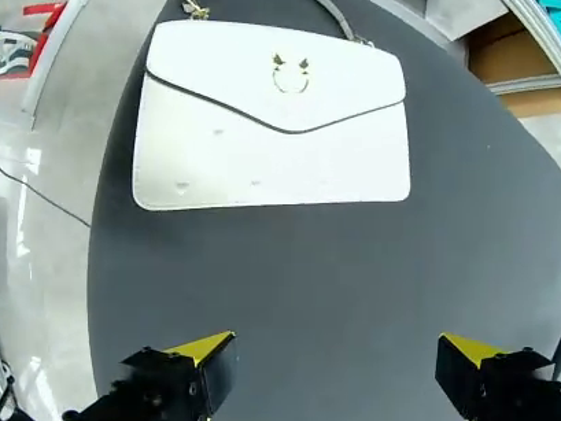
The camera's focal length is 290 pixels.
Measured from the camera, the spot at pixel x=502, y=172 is 13 in away.
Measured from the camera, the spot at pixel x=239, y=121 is 7 in away.
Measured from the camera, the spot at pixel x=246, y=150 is 7 in away.
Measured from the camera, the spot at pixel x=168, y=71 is 6 in away.
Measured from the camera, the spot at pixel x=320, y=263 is 10 in away.
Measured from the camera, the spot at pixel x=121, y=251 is 8 in away.
